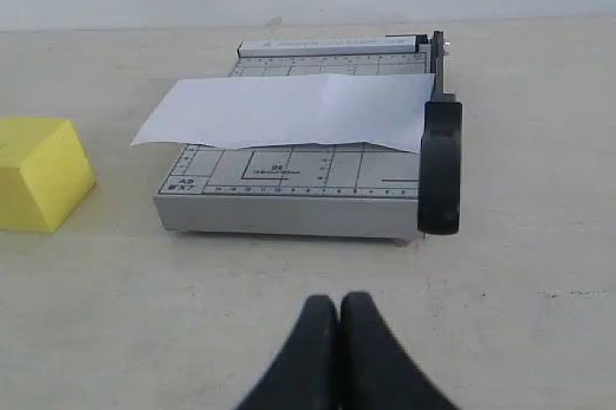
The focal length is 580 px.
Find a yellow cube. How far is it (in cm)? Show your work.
Location: (26, 174)
Edges: (27, 117), (27, 230)
Size in pixels = 230 - 117 = 113 px
True size ≈ 8.3 cm
Distance = focal length × true size / size in pixels = 580 × 8.3 / 113 = 42.6 cm
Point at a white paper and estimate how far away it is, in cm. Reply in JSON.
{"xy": [234, 112], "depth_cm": 45.4}
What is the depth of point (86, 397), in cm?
30.8
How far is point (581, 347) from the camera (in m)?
0.303
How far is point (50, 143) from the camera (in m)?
0.409
